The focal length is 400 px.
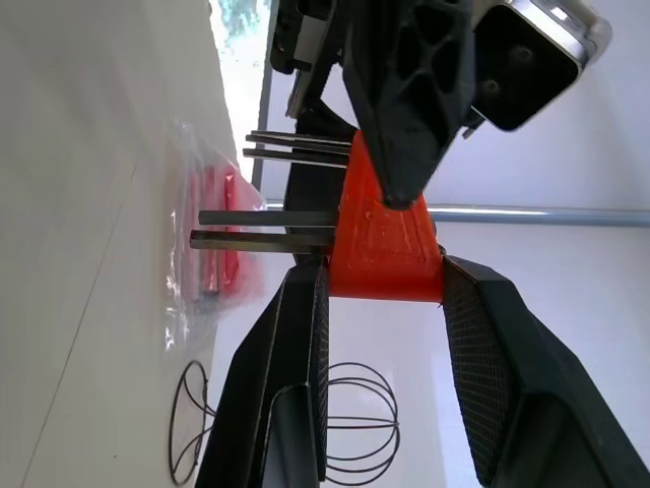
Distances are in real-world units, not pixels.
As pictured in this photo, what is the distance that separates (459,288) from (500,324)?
0.017 m

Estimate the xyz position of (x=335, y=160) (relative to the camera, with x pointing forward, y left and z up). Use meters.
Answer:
(0.150, -0.006, 0.031)

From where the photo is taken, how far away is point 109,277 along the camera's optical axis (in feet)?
1.064

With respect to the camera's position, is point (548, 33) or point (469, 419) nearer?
point (469, 419)

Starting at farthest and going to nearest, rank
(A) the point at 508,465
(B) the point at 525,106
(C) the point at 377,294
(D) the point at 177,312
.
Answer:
1. (D) the point at 177,312
2. (B) the point at 525,106
3. (C) the point at 377,294
4. (A) the point at 508,465

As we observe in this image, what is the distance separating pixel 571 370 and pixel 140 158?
15.29 inches

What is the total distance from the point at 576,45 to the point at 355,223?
100 mm

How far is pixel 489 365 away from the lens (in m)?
0.067

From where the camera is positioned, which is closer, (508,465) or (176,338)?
(508,465)

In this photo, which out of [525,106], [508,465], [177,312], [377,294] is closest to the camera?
[508,465]

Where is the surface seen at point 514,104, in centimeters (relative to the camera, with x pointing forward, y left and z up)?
(15.0, -7.3, 5.3)

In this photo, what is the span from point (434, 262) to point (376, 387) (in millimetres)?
663

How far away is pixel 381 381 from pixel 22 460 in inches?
22.39

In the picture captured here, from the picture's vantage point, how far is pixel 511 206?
1.032 meters

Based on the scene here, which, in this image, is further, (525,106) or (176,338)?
(176,338)

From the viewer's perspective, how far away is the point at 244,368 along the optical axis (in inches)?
2.54

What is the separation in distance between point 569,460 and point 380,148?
6.3 centimetres

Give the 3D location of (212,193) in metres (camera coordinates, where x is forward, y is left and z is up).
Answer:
(0.513, 0.137, 0.065)

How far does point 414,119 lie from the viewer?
0.268 ft

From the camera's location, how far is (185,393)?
488 millimetres

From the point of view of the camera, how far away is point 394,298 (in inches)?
3.75

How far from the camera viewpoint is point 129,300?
357 mm

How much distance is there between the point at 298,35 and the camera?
0.134 meters
